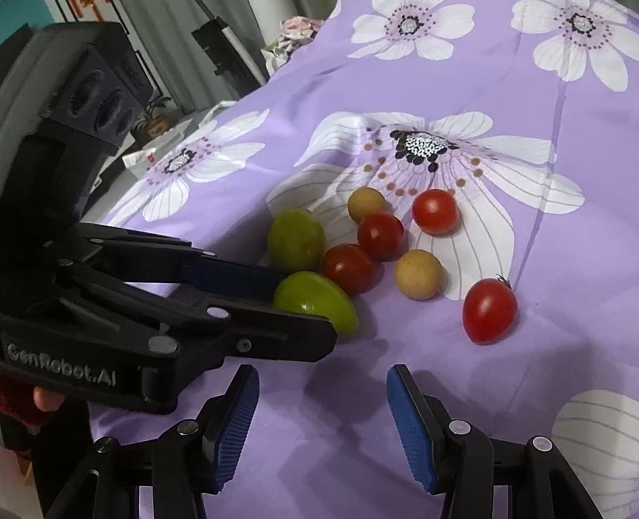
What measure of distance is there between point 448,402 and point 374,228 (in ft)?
0.326

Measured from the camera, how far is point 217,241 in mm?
177

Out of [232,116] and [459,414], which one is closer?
[459,414]

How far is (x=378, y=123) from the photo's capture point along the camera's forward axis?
223mm

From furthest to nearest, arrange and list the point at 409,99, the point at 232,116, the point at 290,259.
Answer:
the point at 232,116, the point at 409,99, the point at 290,259

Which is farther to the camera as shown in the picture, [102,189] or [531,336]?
[102,189]

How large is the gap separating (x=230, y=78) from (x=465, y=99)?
48.69 inches

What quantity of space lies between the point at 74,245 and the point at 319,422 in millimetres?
142

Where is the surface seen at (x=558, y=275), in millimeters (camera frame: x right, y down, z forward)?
(136, 4, 129)

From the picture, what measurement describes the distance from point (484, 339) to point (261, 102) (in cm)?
43.2

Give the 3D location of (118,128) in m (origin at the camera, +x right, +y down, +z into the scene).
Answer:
(-0.093, -0.064, 0.105)

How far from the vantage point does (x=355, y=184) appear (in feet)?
0.700

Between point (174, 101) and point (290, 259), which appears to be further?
point (174, 101)

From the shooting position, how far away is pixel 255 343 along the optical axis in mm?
91

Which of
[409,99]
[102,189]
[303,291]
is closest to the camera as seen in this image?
[303,291]

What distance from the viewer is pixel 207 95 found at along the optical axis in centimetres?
173.6

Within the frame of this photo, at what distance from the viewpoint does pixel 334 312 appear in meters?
0.134

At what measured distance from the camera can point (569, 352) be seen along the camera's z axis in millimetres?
105

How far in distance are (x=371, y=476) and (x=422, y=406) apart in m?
0.051

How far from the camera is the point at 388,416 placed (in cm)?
11.7

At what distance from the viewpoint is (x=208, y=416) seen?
0.240 ft

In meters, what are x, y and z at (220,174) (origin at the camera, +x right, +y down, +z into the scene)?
(-0.105, -0.092, 0.295)

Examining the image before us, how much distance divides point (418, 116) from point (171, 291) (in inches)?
10.85
